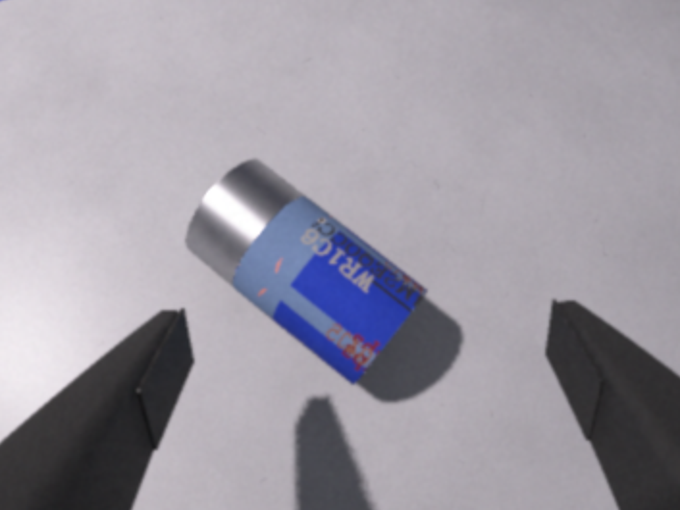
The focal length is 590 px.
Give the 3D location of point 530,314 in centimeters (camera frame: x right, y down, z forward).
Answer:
(6.2, 1.9, 18.4)

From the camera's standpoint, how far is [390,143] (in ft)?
0.660

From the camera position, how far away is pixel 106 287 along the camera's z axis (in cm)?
17.2

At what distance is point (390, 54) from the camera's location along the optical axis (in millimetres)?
216

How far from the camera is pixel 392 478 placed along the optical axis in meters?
0.161

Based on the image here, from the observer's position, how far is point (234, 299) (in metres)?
0.175

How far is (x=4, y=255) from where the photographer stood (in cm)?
17.2

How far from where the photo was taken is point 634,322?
187 millimetres

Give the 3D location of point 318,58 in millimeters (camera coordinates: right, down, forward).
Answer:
(-8, -73, 212)

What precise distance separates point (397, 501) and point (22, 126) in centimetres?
17.9

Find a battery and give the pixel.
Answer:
[301, 268]

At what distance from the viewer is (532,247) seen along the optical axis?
7.60 inches
